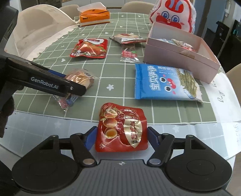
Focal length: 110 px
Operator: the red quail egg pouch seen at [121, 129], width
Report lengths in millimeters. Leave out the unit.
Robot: 57
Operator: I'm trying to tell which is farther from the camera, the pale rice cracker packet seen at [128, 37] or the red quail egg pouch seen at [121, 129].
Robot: pale rice cracker packet
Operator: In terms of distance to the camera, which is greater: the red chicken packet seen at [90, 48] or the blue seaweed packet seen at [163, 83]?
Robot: red chicken packet
